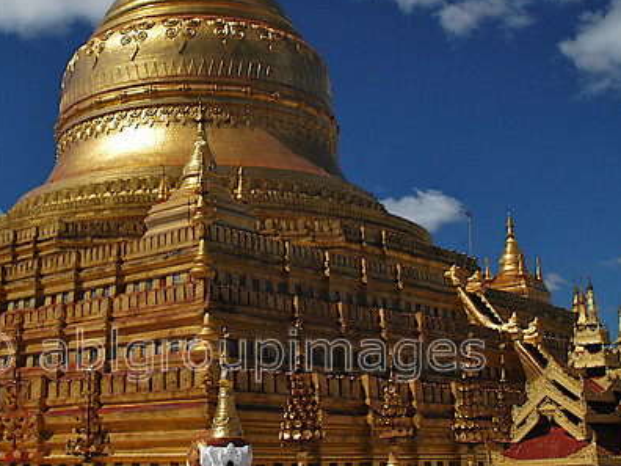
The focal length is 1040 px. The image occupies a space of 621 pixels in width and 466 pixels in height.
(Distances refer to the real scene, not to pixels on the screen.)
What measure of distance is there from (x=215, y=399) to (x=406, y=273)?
12.1 metres

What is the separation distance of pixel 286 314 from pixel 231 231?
2.81 metres

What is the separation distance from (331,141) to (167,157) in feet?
30.6

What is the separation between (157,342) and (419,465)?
783 cm

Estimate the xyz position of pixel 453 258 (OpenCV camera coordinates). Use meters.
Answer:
(5.31, 0.92, 39.44)

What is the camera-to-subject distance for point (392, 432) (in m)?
23.5

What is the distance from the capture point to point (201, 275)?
90.4ft

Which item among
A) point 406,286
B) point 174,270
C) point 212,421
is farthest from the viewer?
point 406,286

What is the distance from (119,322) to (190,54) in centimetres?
1623

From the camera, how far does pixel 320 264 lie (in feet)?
105

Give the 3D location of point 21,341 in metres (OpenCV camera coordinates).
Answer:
(-8.71, 3.27, 30.88)

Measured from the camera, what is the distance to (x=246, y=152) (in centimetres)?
3922

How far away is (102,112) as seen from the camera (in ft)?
138

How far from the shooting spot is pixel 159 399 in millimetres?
25339

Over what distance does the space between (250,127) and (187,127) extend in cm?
261

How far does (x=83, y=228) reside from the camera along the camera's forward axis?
34.2 metres

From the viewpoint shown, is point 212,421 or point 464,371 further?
point 464,371

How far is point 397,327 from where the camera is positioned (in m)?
32.2

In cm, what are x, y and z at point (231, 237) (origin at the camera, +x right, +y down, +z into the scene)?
(-222, 13, 2904)

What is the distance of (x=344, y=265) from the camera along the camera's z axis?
32.6m

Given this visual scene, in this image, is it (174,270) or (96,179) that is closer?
(174,270)

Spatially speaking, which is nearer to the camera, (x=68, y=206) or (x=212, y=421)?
(x=212, y=421)

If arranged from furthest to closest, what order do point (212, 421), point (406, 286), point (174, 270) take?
point (406, 286) → point (174, 270) → point (212, 421)
